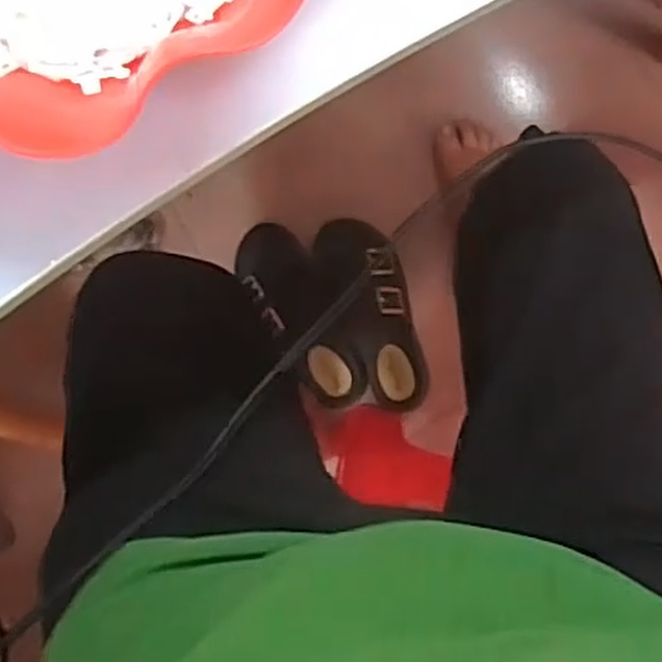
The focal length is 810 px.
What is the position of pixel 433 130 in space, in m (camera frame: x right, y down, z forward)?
(0.133, -0.260, 1.001)

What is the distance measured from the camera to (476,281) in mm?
561

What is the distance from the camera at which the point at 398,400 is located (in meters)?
0.972

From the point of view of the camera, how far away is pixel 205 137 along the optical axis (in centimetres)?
32.3

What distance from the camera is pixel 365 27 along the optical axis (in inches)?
12.27

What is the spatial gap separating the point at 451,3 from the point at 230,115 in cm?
10.0

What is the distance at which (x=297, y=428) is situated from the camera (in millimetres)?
518

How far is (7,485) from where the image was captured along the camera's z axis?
1.025m

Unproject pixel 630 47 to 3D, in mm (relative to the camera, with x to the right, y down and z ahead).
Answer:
(373, -353, 941)

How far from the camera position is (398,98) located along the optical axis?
0.975 meters

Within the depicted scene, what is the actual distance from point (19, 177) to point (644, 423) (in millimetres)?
358

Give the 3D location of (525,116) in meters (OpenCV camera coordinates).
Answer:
(0.263, -0.291, 1.041)

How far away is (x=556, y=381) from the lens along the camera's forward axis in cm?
48.1

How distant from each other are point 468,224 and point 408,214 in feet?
1.548

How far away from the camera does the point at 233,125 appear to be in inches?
12.68

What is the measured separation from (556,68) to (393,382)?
1.486 ft
